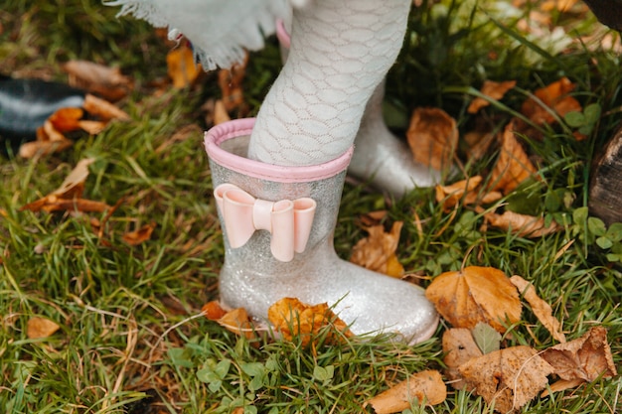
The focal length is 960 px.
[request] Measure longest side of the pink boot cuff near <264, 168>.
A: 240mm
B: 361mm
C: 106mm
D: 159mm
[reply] C: 106mm
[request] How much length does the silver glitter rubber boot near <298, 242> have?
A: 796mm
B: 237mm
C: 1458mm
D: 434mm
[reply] B: 237mm
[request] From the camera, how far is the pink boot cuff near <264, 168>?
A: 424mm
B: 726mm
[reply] B: 726mm
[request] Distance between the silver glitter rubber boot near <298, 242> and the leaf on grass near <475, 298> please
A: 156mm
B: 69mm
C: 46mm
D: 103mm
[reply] A: 156mm
